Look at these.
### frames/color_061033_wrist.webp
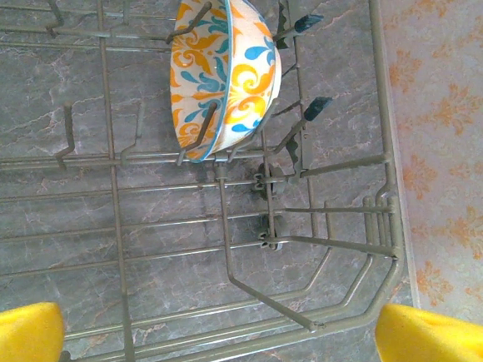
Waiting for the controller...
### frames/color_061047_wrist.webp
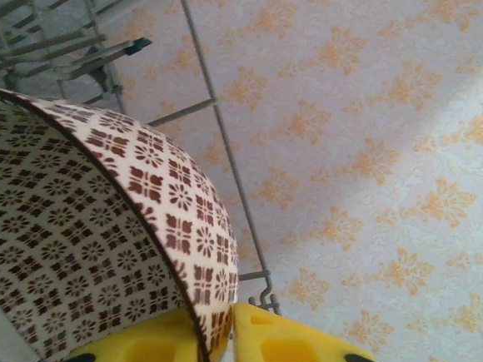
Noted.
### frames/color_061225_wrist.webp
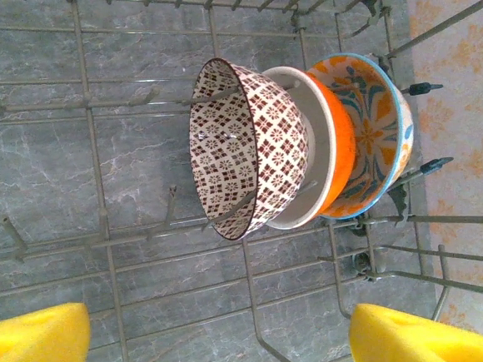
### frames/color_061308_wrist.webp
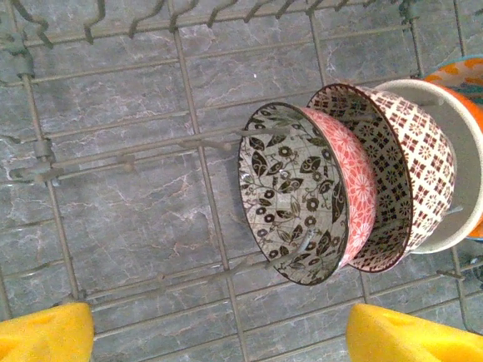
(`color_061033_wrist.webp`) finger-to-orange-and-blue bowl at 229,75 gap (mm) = 128
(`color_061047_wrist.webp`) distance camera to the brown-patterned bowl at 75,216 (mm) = 137
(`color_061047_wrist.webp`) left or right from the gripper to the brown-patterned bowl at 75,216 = left
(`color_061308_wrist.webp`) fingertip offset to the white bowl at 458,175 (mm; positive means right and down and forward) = (135, -4, 101)
